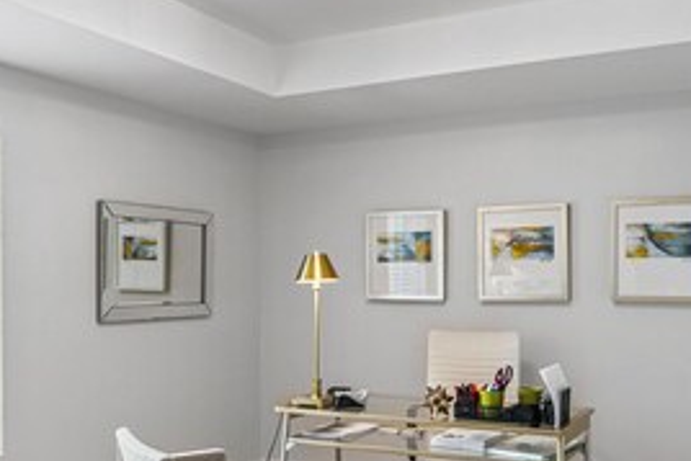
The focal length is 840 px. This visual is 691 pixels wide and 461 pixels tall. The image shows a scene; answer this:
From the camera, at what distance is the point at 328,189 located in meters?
5.47

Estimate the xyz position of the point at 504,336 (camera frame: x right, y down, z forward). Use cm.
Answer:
(89, 60, 468)

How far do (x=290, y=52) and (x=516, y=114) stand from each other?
1.34 metres

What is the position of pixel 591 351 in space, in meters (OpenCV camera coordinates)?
(1.36, 0.68, 4.60)

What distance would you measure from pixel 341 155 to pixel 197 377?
1.67 meters

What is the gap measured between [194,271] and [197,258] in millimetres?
81

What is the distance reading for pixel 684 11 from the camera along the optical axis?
364cm

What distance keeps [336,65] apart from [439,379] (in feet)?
6.05

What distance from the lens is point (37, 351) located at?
158 inches

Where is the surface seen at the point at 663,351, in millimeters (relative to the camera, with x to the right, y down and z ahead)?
(1701, 657, 4436)

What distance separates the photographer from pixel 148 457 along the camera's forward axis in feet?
8.77

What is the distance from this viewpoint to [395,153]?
526 cm

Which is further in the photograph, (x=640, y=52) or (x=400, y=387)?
(x=400, y=387)

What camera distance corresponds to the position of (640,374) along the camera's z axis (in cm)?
448

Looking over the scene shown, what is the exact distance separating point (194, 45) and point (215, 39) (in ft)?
0.57

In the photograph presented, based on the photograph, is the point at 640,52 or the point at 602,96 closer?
the point at 640,52

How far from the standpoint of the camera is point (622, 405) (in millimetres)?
4512

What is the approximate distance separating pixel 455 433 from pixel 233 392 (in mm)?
2197

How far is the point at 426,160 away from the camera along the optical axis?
203 inches

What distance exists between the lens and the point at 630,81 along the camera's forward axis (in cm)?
427

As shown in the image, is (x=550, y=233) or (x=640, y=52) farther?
(x=550, y=233)
